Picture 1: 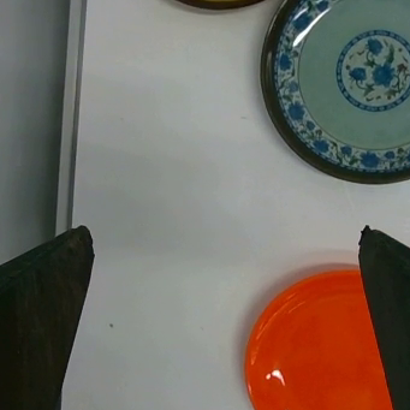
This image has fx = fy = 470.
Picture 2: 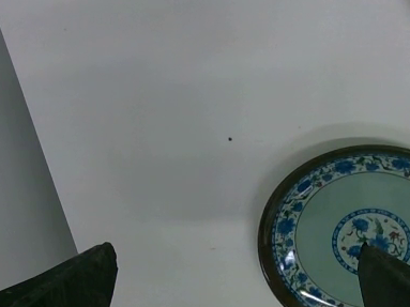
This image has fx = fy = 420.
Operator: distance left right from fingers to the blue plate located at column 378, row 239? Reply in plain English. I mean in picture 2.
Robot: The left-right offset of the blue plate located at column 378, row 239 with respect to the end effector is 92 mm right.
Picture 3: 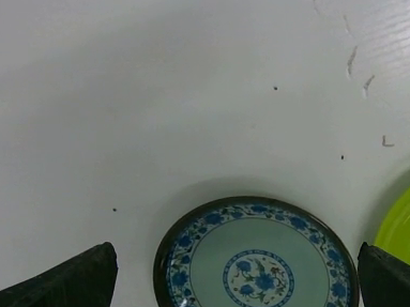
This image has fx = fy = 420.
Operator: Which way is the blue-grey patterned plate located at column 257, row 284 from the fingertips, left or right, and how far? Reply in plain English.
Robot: The side-to-side move that centers the gripper on the blue-grey patterned plate located at column 257, row 284 is 9 mm right.
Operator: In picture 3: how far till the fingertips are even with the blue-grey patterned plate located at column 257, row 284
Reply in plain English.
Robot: Moving straight along its axis, the tool tip reaches the level of the blue-grey patterned plate located at column 257, row 284 after 74 mm.
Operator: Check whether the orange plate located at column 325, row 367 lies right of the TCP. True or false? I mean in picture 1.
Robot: True.
